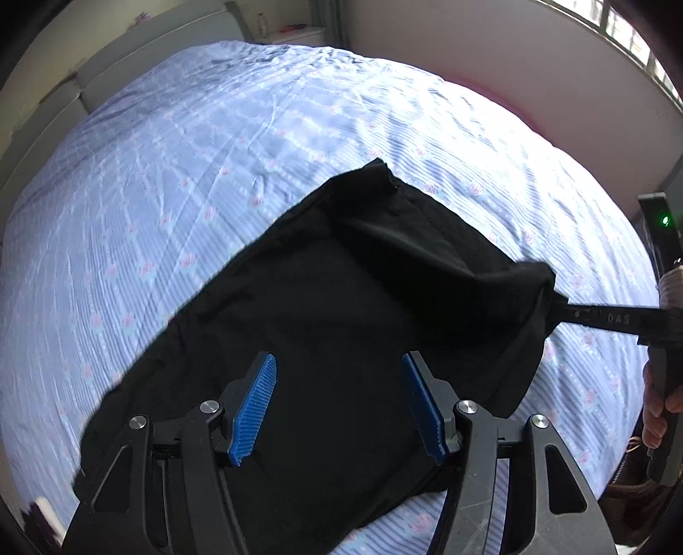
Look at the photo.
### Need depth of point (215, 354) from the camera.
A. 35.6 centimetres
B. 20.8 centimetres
B.

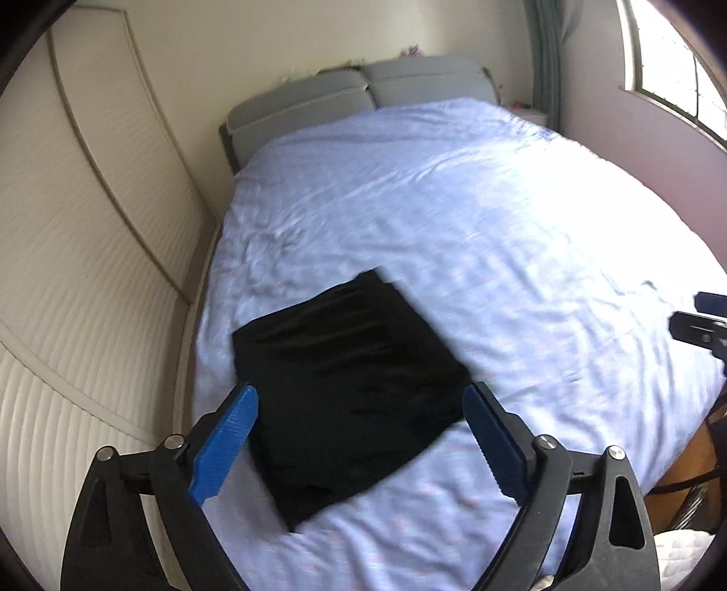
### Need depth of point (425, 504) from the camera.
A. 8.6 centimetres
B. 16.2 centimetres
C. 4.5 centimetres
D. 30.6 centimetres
D.

